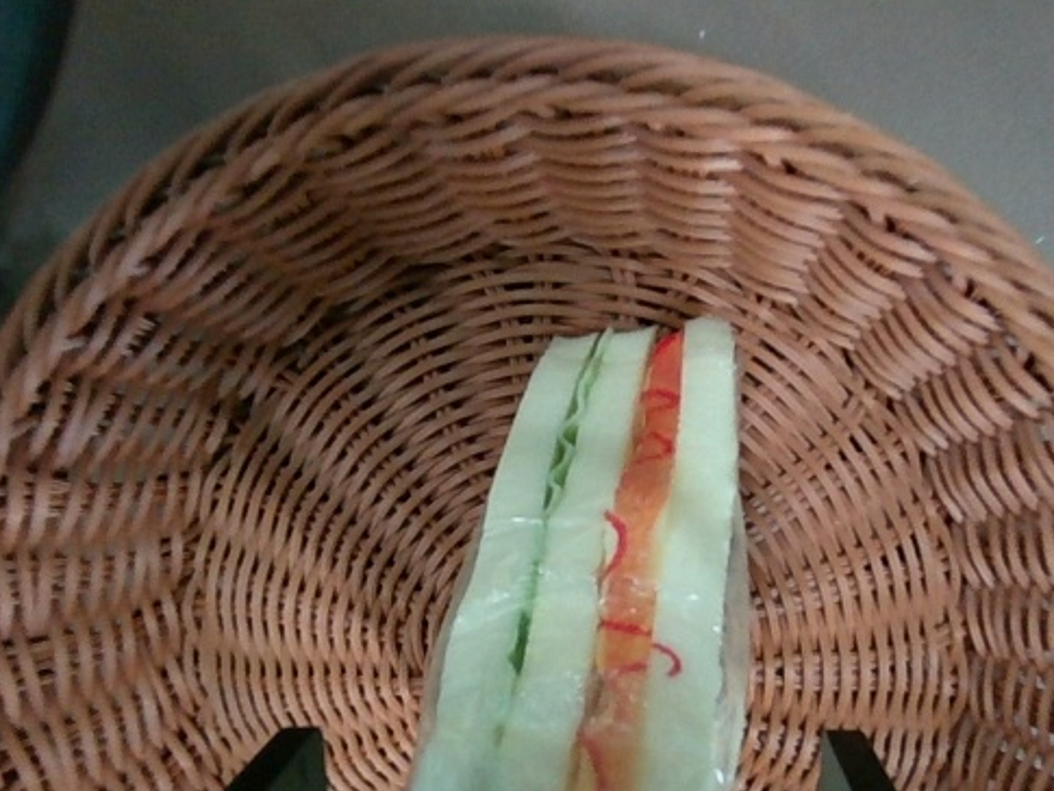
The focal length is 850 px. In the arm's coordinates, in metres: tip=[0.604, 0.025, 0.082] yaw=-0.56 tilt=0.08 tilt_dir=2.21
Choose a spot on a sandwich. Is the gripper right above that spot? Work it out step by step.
Sandwich: pixel (594, 676)
Where the gripper would land: (580, 741)
Error right in the image ≈ 0.005 m
Error up in the image ≈ 0.020 m
Image right, in the arm's axes = (cos(yaw), sin(yaw)) = (cos(-0.56), sin(-0.56)) = (0.847, -0.531)
Image up, in the arm's axes = (-sin(yaw), cos(yaw)) = (0.531, 0.847)
Move = error right × image right + error up × image up = 0.005 × (0.847, -0.531) + 0.020 × (0.531, 0.847) = (0.015, 0.014) m
Goal = tip + move = (0.604, 0.025) + (0.015, 0.014) = (0.619, 0.039) m
Length of the move = √(0.015² + 0.014²) = 0.021 m
Lined up (within 0.02 m)? 0.021 ≥ 0.02, so no
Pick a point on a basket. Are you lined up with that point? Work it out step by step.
Basket: pixel (965, 483)
Where the gripper would land: (580, 741)
Error right in the image ≈ 0.088 m
Error up in the image ≈ 0.042 m
Image right, in the arm's axes = (cos(yaw), sin(yaw)) = (cos(-0.56), sin(-0.56)) = (0.847, -0.531)
Image up, in the arm's axes = (-sin(yaw), cos(yaw)) = (0.531, 0.847)
Move = error right × image right + error up × image up = 0.088 × (0.847, -0.531) + 0.042 × (0.531, 0.847) = (0.097, -0.011) m
Goal = tip + move = (0.604, 0.025) + (0.097, -0.011) = (0.701, 0.014) m
Length of the move = √(0.097² + (-0.011)²) = 0.098 m
Lined up (within 0.02 m)? 0.098 ≥ 0.02, so no
